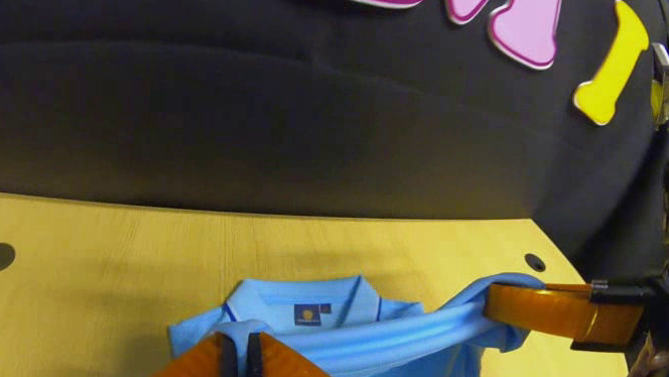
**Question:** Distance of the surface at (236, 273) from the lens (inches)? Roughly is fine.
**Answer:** 13 inches.

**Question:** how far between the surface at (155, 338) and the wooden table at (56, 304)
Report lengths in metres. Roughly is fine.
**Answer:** 0.11 metres.

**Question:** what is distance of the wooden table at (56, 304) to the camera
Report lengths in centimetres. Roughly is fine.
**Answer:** 20 centimetres.

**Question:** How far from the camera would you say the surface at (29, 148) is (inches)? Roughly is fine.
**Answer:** 8 inches.

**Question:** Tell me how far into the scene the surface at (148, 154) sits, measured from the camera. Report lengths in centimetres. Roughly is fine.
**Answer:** 27 centimetres.

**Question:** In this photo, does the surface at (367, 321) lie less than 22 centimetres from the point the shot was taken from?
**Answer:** Nope.

